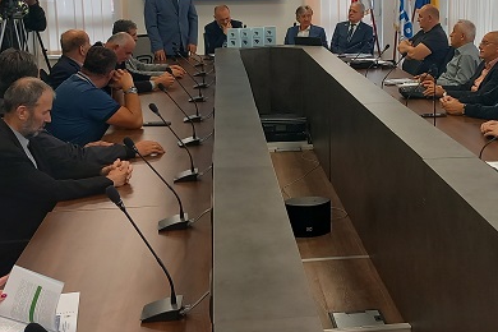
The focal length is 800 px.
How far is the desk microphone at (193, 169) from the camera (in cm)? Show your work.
Edge pixels: (155, 103), (182, 182)
True size parallel to the image plane ≈ 38.6 cm
Size in pixels = √((182 - 155)² + (182 - 103)²) = 83 px
Distance = focal length × true size / size in pixels = 800 × 38.6 / 83 = 372.0 cm
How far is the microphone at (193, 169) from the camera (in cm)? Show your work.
Edge pixels: (155, 103), (182, 182)
True size parallel to the image plane ≈ 38.5 cm
Size in pixels = √((182 - 155)² + (182 - 103)²) = 83 px
Distance = focal length × true size / size in pixels = 800 × 38.5 / 83 = 371.1 cm
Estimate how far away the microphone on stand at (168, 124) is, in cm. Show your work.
Edge pixels: (151, 102), (187, 148)
True size parallel to the image plane ≈ 32.0 cm
Size in pixels = √((187 - 151)² + (148 - 102)²) = 58 px
Distance = focal length × true size / size in pixels = 800 × 32.0 / 58 = 441.4 cm
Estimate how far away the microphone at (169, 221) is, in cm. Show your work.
Edge pixels: (127, 136), (166, 232)
True size parallel to the image plane ≈ 38.7 cm
Size in pixels = √((166 - 127)² + (232 - 136)²) = 104 px
Distance = focal length × true size / size in pixels = 800 × 38.7 / 104 = 297.7 cm
